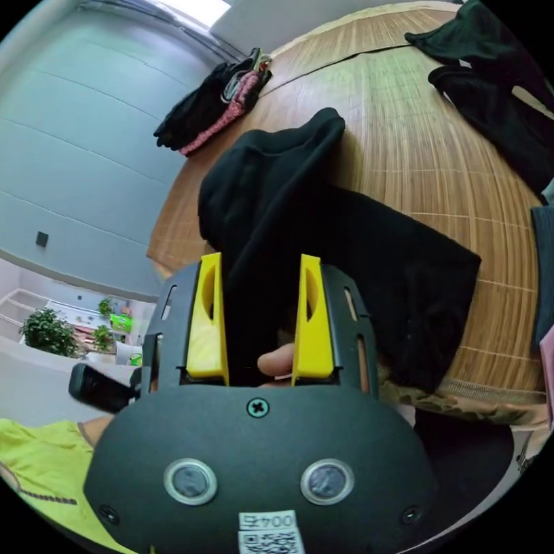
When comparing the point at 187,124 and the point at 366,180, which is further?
the point at 187,124

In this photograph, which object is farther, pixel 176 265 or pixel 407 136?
pixel 176 265

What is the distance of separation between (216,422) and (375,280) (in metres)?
0.192

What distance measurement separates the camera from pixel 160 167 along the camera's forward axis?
4.182ft

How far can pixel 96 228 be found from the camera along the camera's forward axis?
3.356 feet

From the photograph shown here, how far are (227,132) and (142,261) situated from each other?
1302 mm

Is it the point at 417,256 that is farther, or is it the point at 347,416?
the point at 417,256

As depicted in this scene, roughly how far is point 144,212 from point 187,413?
68.50 inches

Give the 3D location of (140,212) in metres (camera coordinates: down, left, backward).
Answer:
(-0.527, 1.125, -1.260)

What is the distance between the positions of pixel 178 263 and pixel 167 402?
613 mm

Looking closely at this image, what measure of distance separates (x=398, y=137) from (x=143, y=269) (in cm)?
179.8

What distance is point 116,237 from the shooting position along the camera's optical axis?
3.813ft

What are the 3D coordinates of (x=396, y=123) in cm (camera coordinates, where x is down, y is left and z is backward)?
(-23.8, -19.7, -20.7)

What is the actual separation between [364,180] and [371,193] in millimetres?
25

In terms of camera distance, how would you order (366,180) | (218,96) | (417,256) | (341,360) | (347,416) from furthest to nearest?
(218,96) > (366,180) > (417,256) > (341,360) > (347,416)

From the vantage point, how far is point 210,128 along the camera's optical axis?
0.652 meters

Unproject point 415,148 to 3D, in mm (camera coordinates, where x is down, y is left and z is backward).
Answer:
(-172, -197, -184)

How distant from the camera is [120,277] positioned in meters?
1.248

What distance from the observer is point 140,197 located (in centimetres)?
122.8

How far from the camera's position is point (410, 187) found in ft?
0.614

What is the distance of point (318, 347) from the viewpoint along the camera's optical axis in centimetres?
7.0

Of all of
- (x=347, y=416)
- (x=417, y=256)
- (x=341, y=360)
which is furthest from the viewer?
(x=417, y=256)

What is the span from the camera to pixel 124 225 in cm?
119.0
